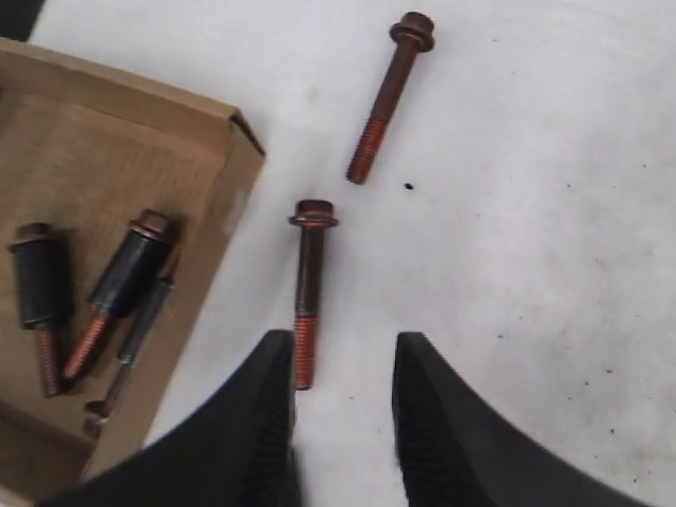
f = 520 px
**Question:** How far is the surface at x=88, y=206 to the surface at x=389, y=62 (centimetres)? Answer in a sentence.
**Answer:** The actual distance between the surface at x=88, y=206 and the surface at x=389, y=62 is close to 15.2 cm.

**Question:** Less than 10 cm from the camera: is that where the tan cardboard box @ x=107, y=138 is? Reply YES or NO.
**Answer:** NO.

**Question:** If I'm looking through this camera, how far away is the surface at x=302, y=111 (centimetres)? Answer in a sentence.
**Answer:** From the lens, the surface at x=302, y=111 is about 23.5 cm away.

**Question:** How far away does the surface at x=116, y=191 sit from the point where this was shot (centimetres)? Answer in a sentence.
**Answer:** The camera sees the surface at x=116, y=191 at a depth of 24.0 cm.

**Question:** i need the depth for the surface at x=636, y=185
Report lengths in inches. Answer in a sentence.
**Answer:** The distance from the camera to the surface at x=636, y=185 is 7.9 in.

